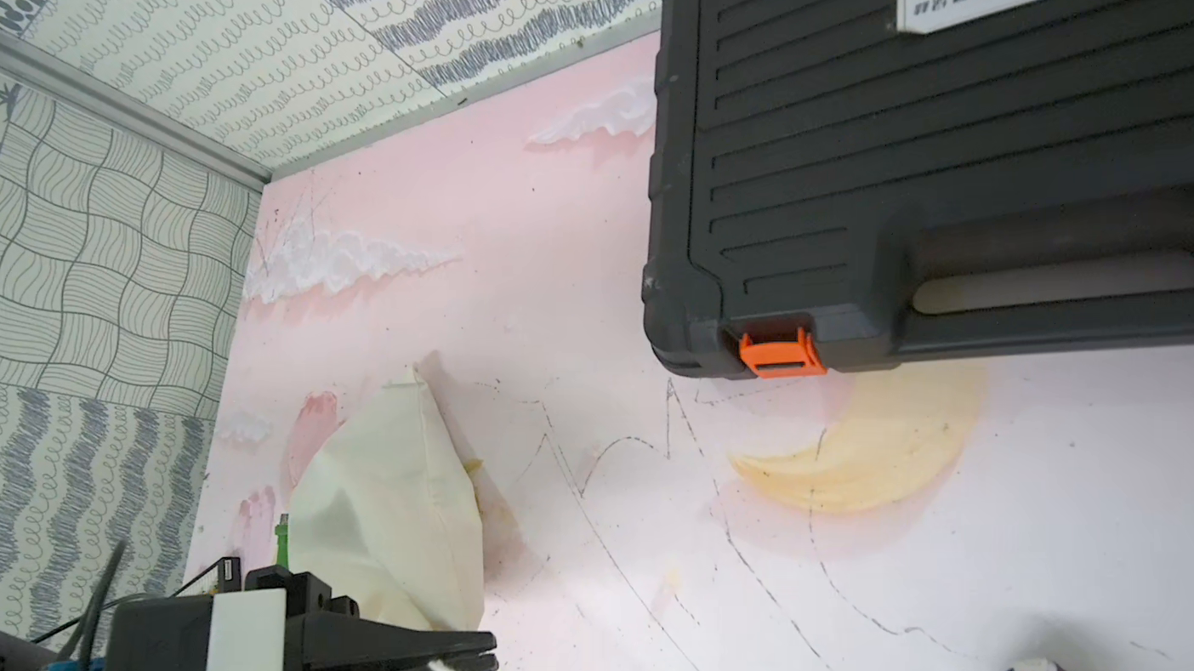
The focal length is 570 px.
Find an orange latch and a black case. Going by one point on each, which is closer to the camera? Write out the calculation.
Orange latch: pixel (773, 357), depth ~ 29.5 cm
Black case: pixel (1175, 105), depth ~ 20.7 cm
Compare the depths: 20.7 < 29.5
Closer: black case
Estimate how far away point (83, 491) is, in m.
0.694
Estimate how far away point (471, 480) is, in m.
0.478
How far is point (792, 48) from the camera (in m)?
0.299
